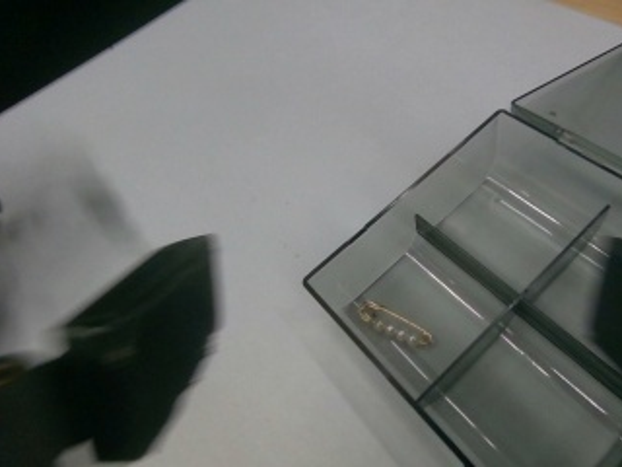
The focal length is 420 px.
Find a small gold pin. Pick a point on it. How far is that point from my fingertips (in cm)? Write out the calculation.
Where the fingertips would meet: at (394, 257), depth ≈ 11.2 cm
Small gold pin: at (378, 316), depth ≈ 20.4 cm
Forward = object depth - fingertip depth = 20.4 - 11.2 = 9.2 cm
Right of the fingertips ≈ -0.1 cm
Down from the fingertips ≈ 3.4 cm
Distance = √(forward² + right² + down²) = √(9.2² + (-0.1)² + 3.4²) = 9.8 cm
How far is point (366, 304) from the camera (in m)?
0.209
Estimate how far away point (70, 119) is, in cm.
34.3
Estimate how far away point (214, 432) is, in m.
0.194
